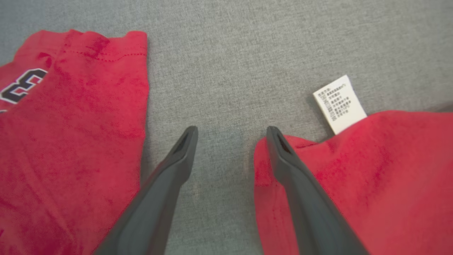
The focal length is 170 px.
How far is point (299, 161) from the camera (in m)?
0.079
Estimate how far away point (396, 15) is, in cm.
13.1
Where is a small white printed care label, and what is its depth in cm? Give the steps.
Location: (339, 104)
Endpoints: (329, 83), (351, 124)
Size in pixels = √((351 - 329)² + (124 - 83)²) = 47 px
Actual size ≈ 3.1 cm
Depth = focal length × actual size / size in pixels = 170 × 3.1 / 47 = 11.2 cm
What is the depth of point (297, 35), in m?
0.129
